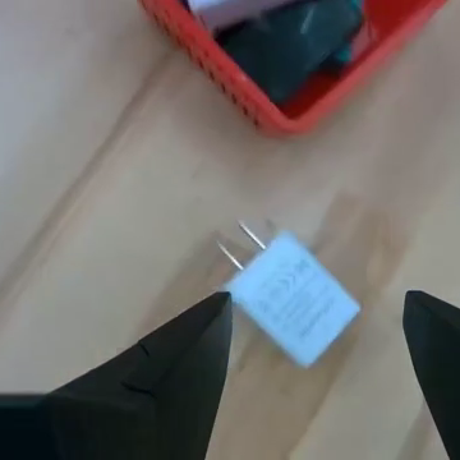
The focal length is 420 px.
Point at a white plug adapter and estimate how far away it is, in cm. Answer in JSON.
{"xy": [293, 297], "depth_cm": 17.1}
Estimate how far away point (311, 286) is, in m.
0.17
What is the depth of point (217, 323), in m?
0.09
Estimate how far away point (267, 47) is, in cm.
17.9
